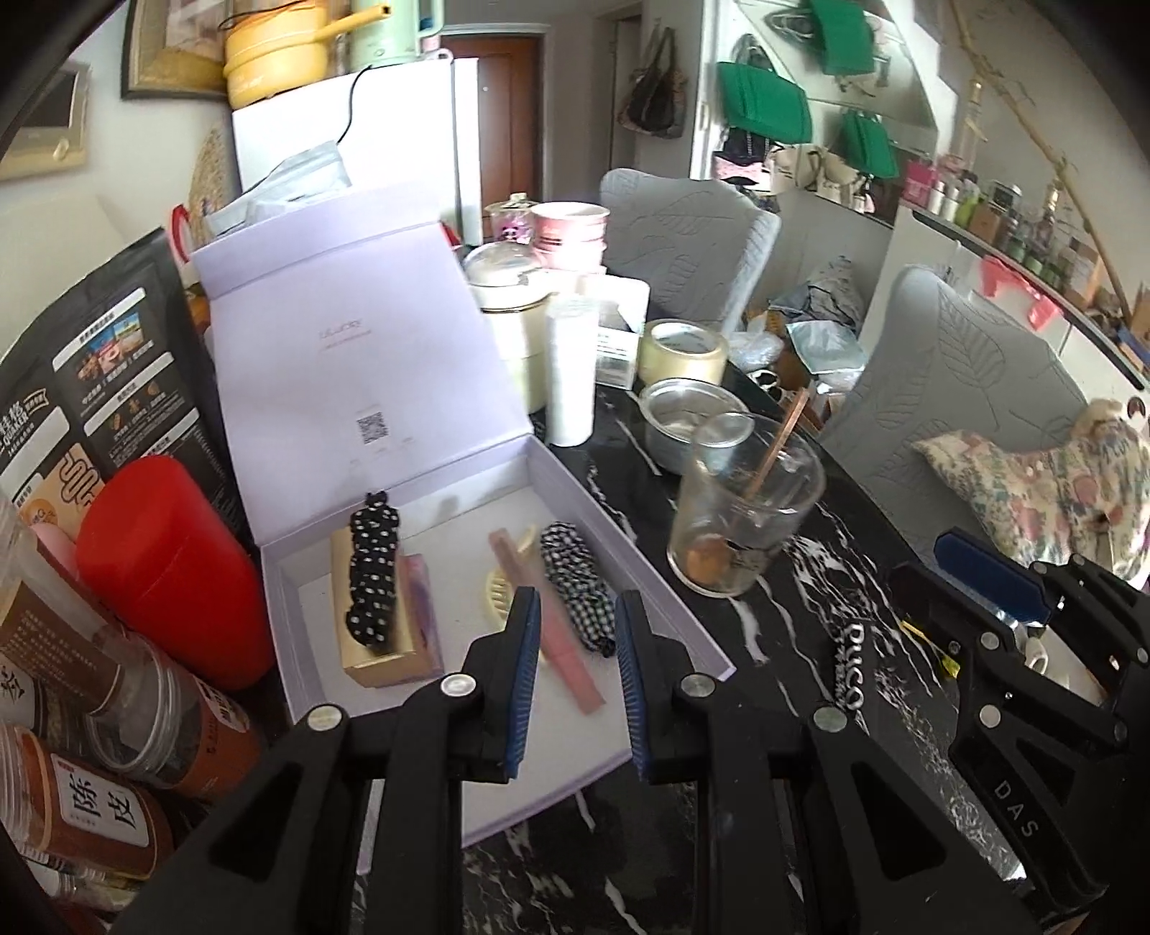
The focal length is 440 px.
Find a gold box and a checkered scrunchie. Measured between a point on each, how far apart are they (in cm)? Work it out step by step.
Gold box: at (382, 659), depth: about 20.9 cm
Checkered scrunchie: at (576, 583), depth: about 28.2 cm
Difference across the image: about 10.9 cm
Depth difference = 28.2 - 20.9 = 7.3 cm
Distance = sqrt(difference across the image^2 + depth difference^2) = sqrt(10.9^2 + 7.3^2) = 13.1 cm
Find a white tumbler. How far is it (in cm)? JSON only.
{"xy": [572, 371], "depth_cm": 35.7}
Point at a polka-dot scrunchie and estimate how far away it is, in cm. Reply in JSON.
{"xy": [371, 569], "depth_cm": 21.8}
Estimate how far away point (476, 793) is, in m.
0.20
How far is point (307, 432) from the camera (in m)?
0.27
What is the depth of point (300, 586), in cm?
28.9
